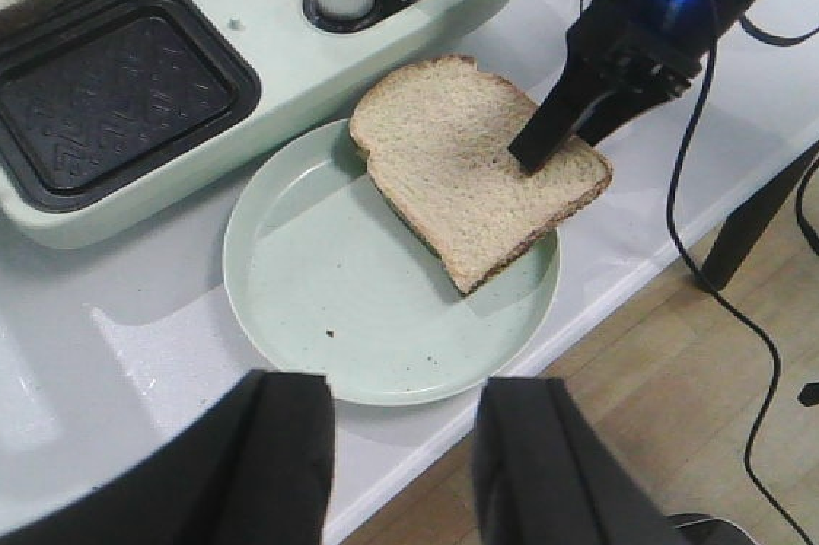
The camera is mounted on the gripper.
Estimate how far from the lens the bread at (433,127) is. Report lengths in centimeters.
42.1 cm
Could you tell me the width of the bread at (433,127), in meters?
0.105 m
